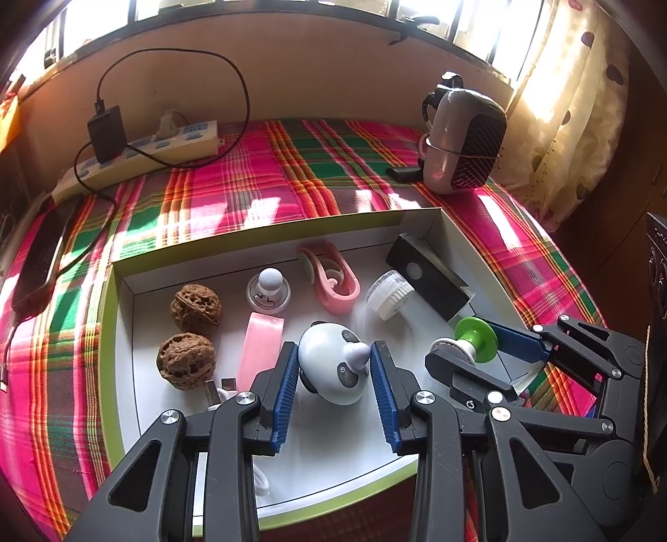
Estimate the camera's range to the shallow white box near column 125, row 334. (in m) ~0.114 m
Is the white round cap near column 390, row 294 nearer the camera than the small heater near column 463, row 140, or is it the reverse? the white round cap
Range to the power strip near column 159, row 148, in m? ~0.221 m
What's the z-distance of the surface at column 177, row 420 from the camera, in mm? ~61 mm
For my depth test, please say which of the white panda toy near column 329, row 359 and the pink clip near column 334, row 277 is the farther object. the pink clip
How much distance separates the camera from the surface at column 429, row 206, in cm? ~25.5 cm
